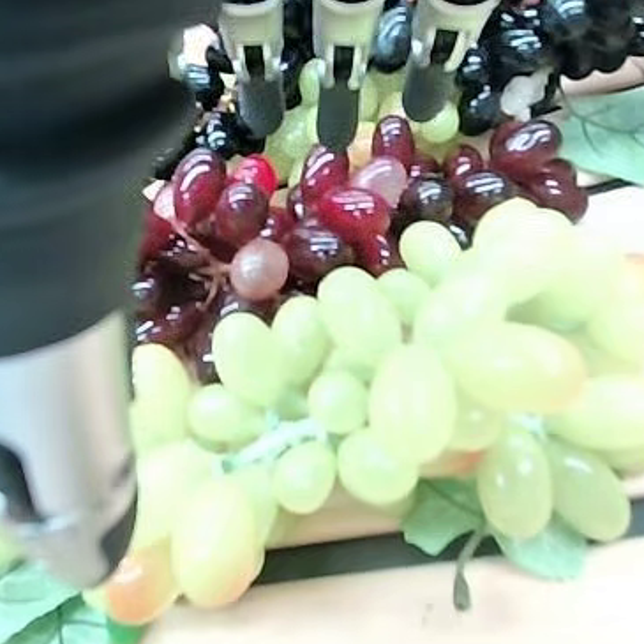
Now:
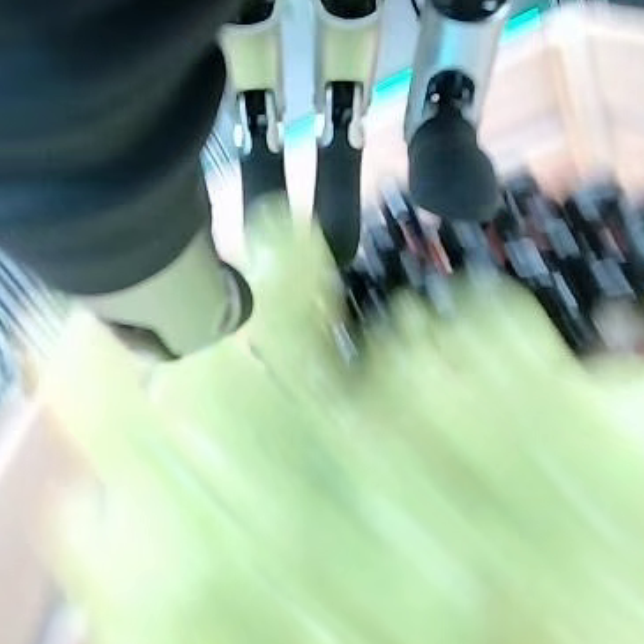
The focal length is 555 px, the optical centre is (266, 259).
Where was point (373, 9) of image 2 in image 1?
on the gripper
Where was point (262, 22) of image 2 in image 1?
moved
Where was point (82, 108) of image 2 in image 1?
on the gripper
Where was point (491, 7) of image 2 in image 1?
moved
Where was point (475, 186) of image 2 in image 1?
moved
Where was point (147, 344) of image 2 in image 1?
on the gripper
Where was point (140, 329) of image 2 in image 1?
on the gripper
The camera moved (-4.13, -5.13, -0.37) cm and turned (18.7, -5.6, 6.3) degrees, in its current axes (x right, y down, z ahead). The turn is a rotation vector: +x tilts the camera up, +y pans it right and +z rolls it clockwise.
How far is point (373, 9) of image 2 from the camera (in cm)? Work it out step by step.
Match in image 1: it moves with the camera, so can't triangulate
Estimated depth ~ 14.3 cm
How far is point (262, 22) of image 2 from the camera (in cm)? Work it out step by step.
Match in image 1: it moved, so can't triangulate
Estimated depth ~ 14.7 cm
